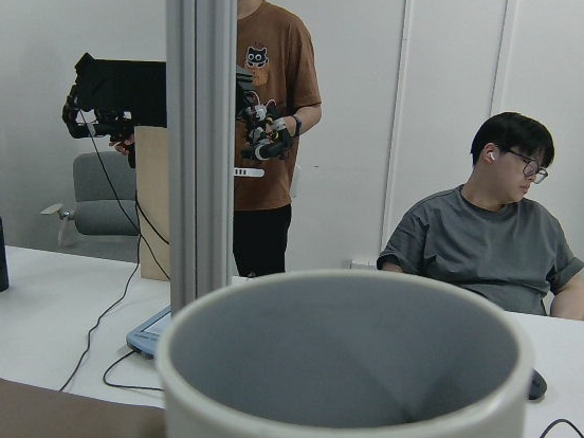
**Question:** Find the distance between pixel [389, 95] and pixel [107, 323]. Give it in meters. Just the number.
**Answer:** 1.69

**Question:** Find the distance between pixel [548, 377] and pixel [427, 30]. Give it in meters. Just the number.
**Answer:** 1.70

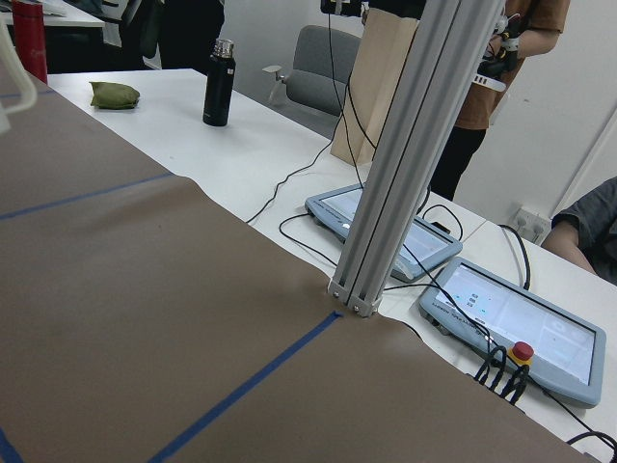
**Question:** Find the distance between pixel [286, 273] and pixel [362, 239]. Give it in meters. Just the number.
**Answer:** 0.13

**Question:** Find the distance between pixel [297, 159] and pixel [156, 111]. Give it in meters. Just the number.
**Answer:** 0.43

